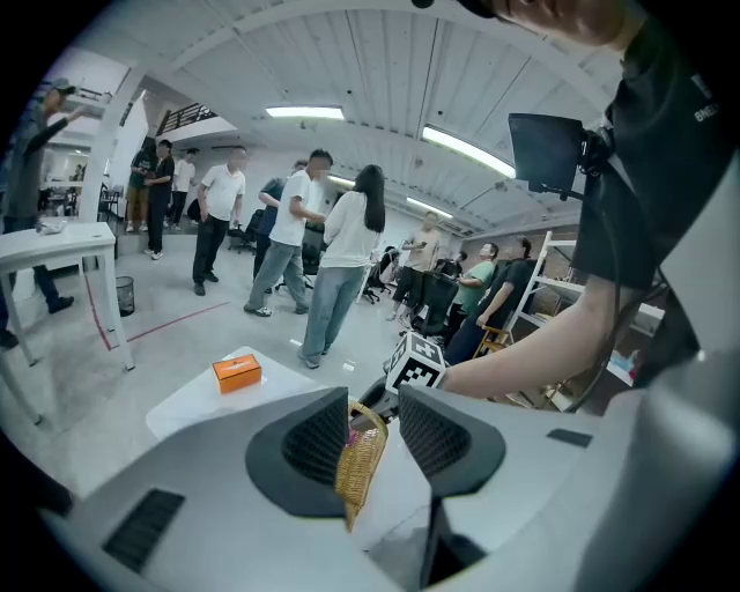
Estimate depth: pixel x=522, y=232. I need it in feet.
About 8.7 ft
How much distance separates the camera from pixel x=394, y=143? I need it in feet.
About 7.8 ft
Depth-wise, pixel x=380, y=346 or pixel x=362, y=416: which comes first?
Pixel x=362, y=416
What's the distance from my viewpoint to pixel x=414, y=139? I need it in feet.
About 6.8 ft
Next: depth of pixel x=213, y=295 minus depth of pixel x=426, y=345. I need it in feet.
About 4.3 ft
